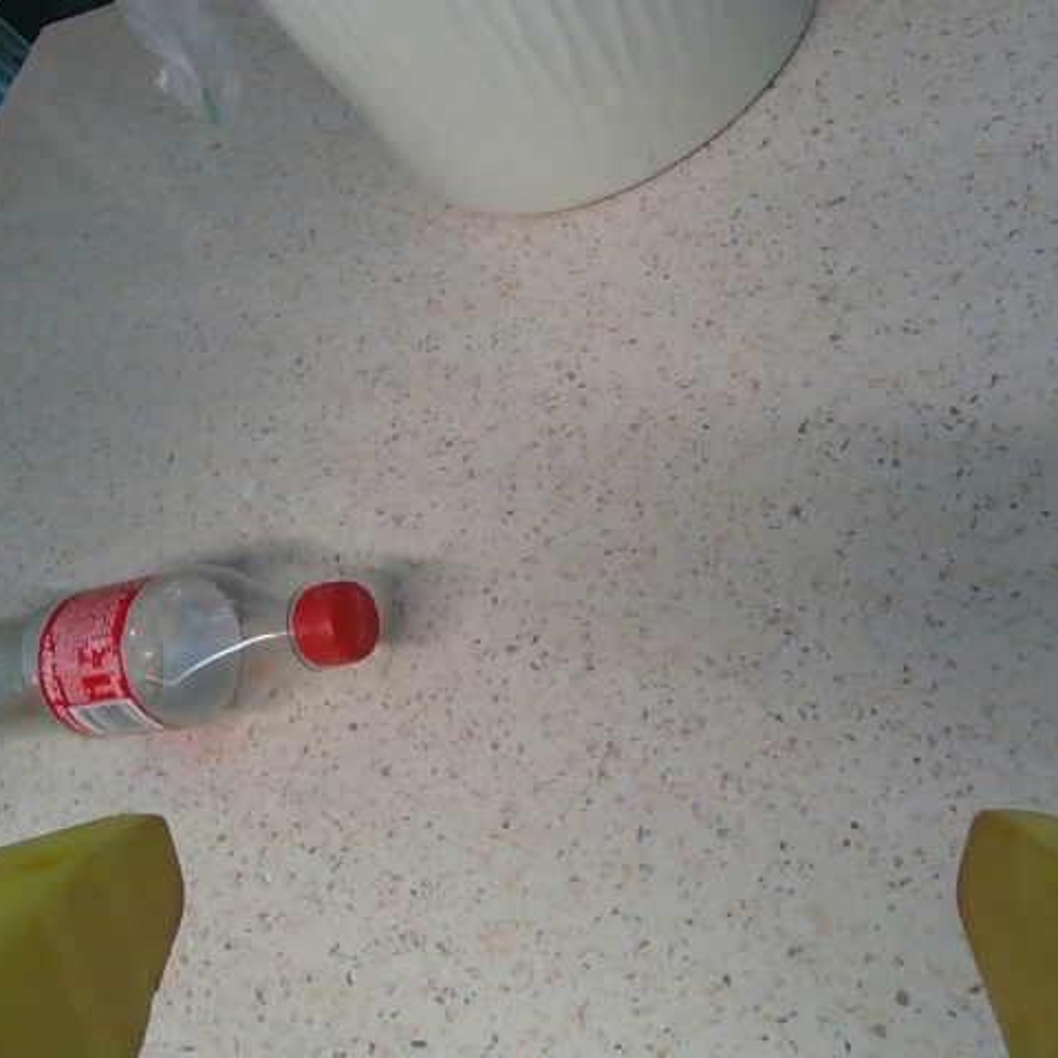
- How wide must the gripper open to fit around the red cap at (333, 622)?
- 31 millimetres
